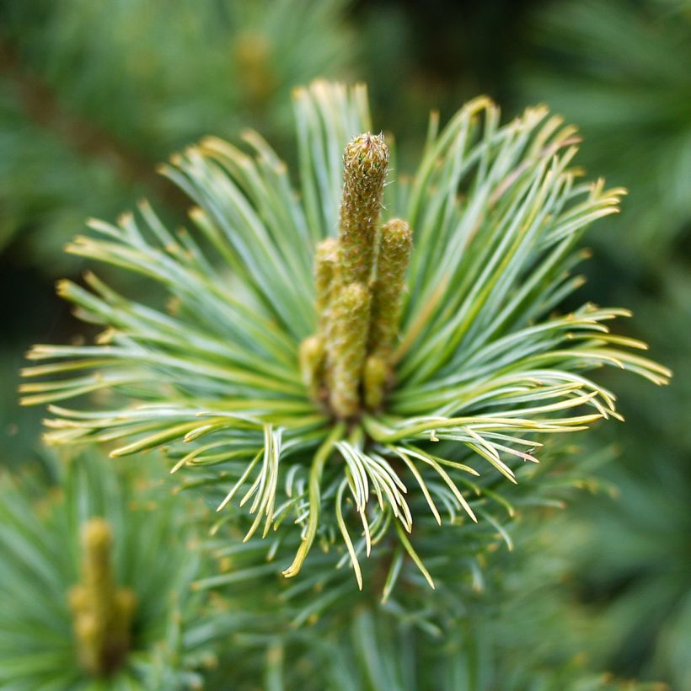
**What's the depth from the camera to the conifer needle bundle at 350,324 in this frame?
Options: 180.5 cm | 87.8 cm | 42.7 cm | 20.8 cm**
20.8 cm

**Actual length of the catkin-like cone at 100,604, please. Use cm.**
2.9 cm

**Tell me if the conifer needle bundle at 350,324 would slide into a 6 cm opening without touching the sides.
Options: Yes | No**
No

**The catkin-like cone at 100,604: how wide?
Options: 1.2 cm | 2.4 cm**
1.2 cm

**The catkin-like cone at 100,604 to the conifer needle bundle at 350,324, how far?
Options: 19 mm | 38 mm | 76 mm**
76 mm

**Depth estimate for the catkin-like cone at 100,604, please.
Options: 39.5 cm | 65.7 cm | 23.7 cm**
23.7 cm

